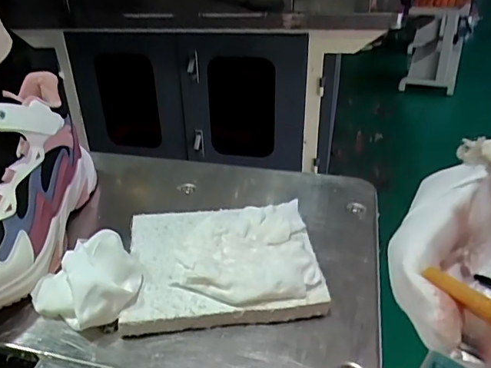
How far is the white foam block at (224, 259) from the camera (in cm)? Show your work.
Opposite edges: (118, 318), (330, 297)
Actual size ≈ 18.1 cm
Size in pixels = sqrt((330 - 118)^2 + (318 - 297)^2) = 213 px
Focal length ≈ 460 px
Distance from the camera = focal length * actual size / size in pixels = 460 * 18.1 / 213 = 39.1 cm
